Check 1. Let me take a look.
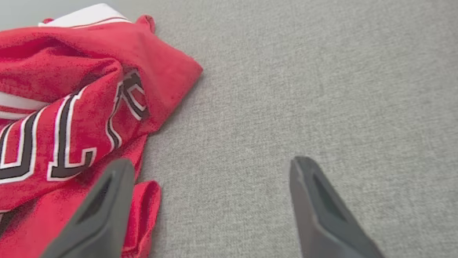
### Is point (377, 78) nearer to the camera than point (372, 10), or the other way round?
Point (377, 78)

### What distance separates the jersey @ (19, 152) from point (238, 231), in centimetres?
12.3cm

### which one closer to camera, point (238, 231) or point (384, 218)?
Point (384, 218)

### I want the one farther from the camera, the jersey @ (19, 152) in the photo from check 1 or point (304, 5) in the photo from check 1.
Point (304, 5) in the photo from check 1

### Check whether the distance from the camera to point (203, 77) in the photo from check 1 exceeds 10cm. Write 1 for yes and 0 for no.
1

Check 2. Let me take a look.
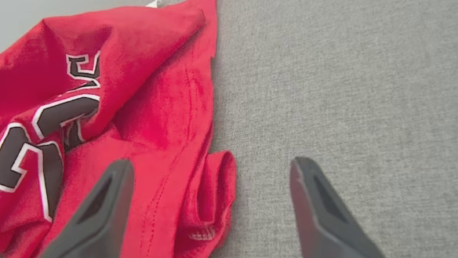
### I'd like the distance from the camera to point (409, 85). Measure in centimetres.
17.6cm

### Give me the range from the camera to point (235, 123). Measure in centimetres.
20.9cm

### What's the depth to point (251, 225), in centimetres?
17.2cm

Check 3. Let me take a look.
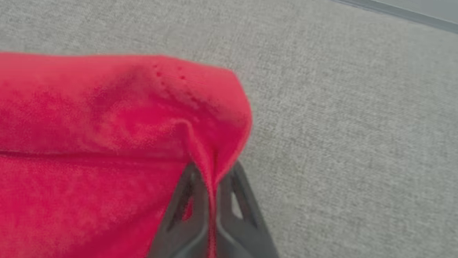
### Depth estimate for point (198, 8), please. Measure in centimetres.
18.9cm

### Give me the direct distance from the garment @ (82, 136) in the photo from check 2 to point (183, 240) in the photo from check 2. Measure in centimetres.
10.1cm

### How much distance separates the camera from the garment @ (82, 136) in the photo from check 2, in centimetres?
22.9cm

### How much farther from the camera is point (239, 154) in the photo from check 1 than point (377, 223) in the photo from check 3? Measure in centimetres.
3.7cm

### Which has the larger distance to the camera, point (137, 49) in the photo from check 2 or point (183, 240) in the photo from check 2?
Point (137, 49) in the photo from check 2

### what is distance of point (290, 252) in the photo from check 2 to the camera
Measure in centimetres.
15.9cm

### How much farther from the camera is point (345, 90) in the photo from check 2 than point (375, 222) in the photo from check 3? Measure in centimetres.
2.8cm

